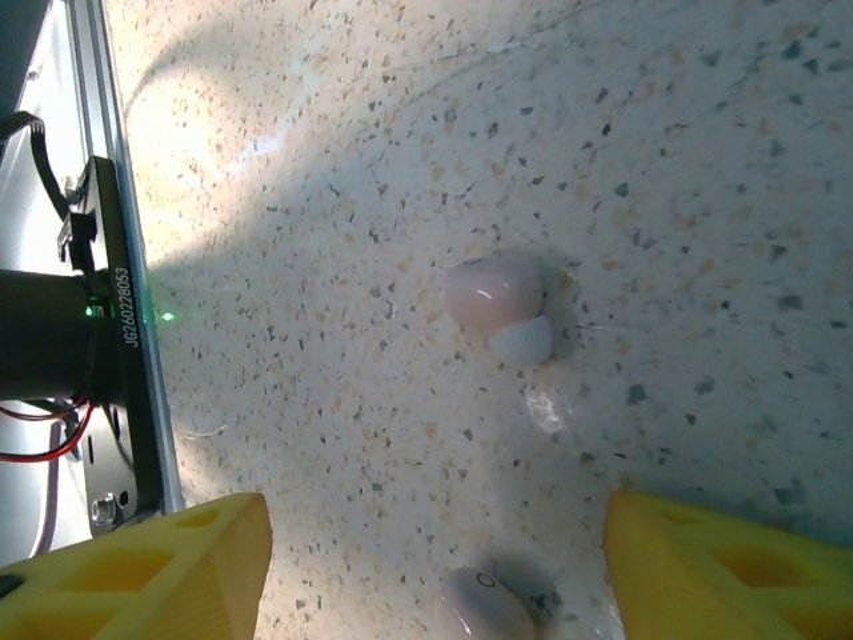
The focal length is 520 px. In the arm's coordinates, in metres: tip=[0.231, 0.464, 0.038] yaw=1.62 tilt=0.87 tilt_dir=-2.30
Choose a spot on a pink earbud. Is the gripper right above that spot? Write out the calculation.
Pink earbud: at (496, 304)
Where the gripper would land: (512, 494)
Offset right in the picture ≈ 0.006 m (as if seen from straight overhead; perspective puts the point's pixel left of the landing spot)
Offset up in the picture ≈ 0.039 m
Picture right, in the arm's axes = (cos(yaw), sin(yaw)) = (cos(1.62), sin(1.62)) = (-0.049, 0.999)
Picture up, in the arm's axes = (-sin(yaw), cos(yaw)) = (-0.999, -0.049)
Move = offset right × picture right + offset up × picture up = 0.006 × (-0.049, 0.999) + 0.039 × (-0.999, -0.049) = (-0.039, 0.004) m
Goal = tip + move = (0.231, 0.464) + (-0.039, 0.004) = (0.192, 0.468) m
Length of the move = √((-0.039)² + 0.004²) = 0.039 m
Lined up (within 0.02 m)? 0.039 ≥ 0.02, so no
